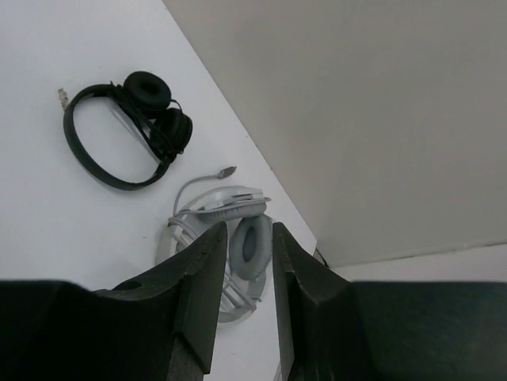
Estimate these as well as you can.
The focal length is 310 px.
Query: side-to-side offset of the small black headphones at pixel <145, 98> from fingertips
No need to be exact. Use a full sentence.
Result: The horizontal offset in the image from the tool tip to the small black headphones at pixel <145, 98> is 16 cm left.
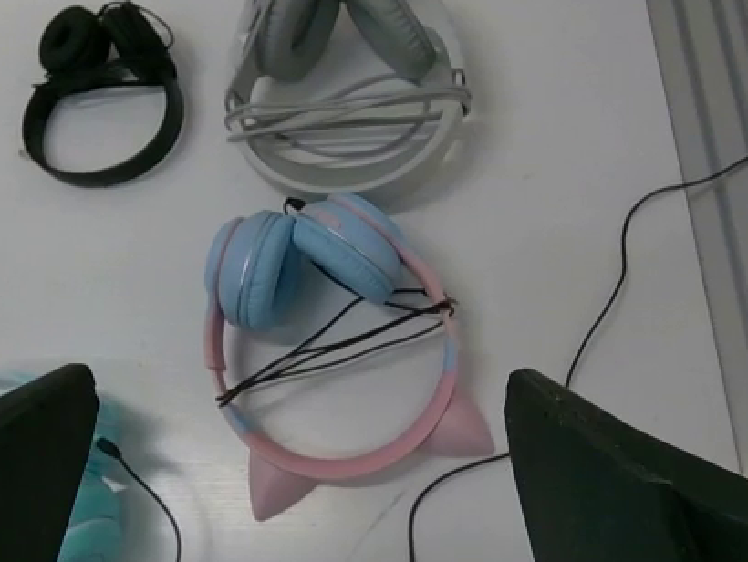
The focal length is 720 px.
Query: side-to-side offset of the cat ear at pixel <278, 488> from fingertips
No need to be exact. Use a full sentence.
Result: The horizontal offset in the image from the tool tip to the cat ear at pixel <278, 488> is 3 cm left.
